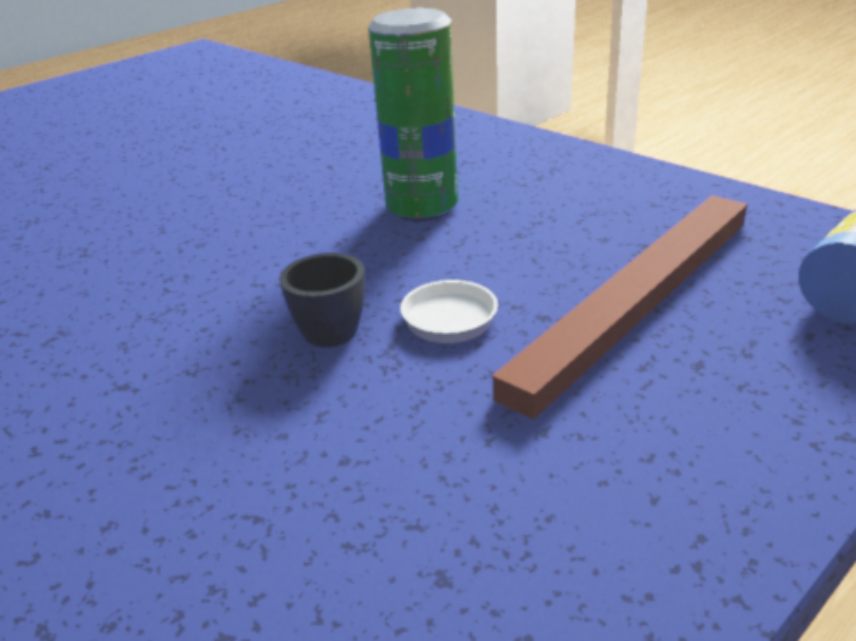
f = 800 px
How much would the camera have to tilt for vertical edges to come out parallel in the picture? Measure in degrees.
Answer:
33°.
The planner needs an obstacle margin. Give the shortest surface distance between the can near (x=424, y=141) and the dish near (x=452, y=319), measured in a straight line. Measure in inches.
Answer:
4 inches.
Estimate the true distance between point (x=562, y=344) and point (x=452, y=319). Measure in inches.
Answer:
3 inches.
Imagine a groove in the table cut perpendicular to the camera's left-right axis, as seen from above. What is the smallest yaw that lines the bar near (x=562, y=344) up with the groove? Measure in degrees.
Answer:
43°.
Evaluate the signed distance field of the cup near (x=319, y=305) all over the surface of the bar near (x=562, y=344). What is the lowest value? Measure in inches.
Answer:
3 inches.
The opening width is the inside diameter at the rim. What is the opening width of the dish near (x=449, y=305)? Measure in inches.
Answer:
2 inches.
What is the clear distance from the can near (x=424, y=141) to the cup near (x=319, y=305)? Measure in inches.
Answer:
5 inches.
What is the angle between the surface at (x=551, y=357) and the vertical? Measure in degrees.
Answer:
90°.
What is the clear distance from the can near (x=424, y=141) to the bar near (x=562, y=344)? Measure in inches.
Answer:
6 inches.
